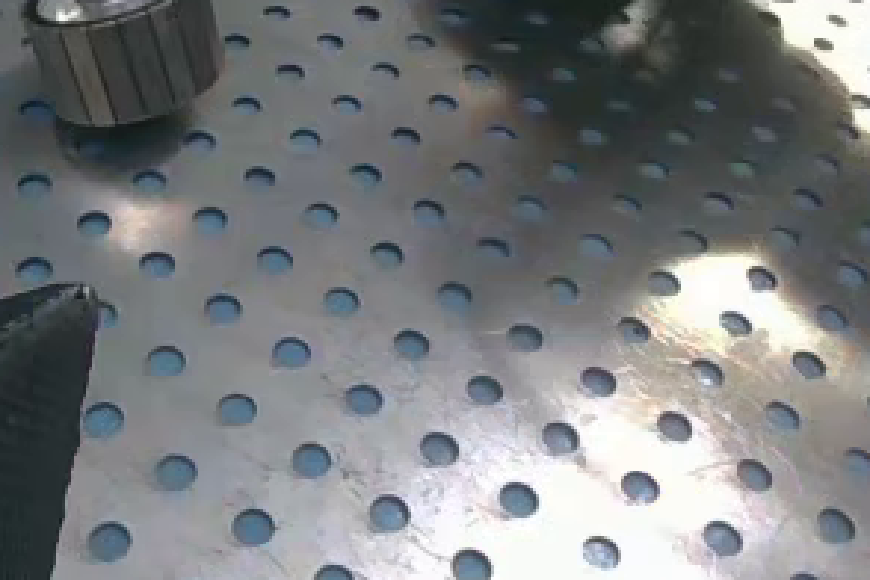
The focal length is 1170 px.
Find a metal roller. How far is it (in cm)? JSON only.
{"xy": [122, 34], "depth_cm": 21.9}
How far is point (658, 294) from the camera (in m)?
0.233
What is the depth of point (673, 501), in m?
0.199
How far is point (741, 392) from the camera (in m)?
0.218
